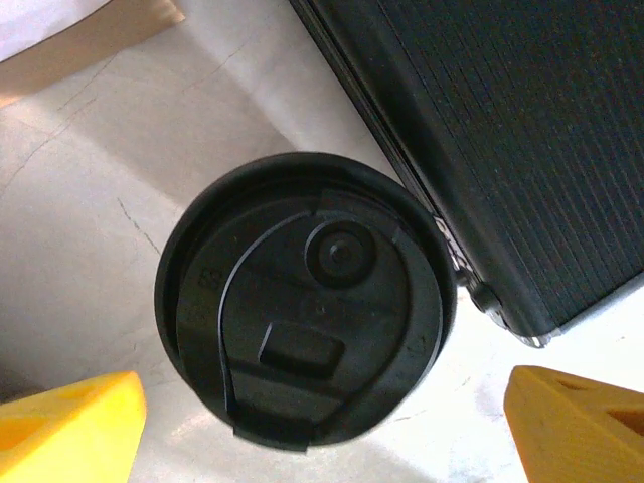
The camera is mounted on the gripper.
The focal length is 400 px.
**Determine the vertical component, in the gripper camera image, of the takeout coffee at column 307, row 303's offset from the gripper's pointing line. (in cm) A rough figure will do.**
1 centimetre up

**Report the depth value at the takeout coffee at column 307, row 303.
(A) 11 centimetres
(B) 7 centimetres**
A

